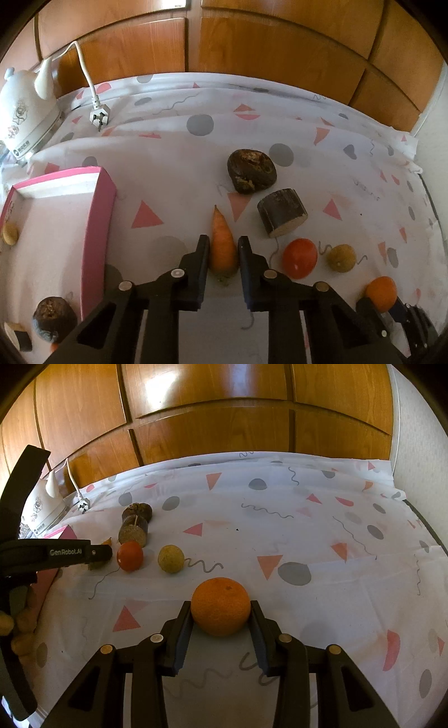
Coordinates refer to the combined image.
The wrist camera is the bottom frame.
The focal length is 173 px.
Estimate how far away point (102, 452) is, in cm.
32.2
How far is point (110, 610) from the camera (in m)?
0.129
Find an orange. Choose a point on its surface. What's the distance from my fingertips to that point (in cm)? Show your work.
Where the fingertips would meet: pixel (221, 606), depth ~ 12.9 cm
Orange: pixel (220, 606), depth ~ 9.6 cm
Ahead = object depth - fingertip depth = 9.6 - 12.9 = -3.3 cm
Right of the fingertips ~ -0.1 cm
Down from the fingertips ~ -1.0 cm
Total distance = sqrt(ahead**2 + right**2 + down**2) = sqrt((-3.3)**2 + (-0.1)**2 + (-1.0)**2) = 3.4 cm
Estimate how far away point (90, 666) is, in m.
0.048
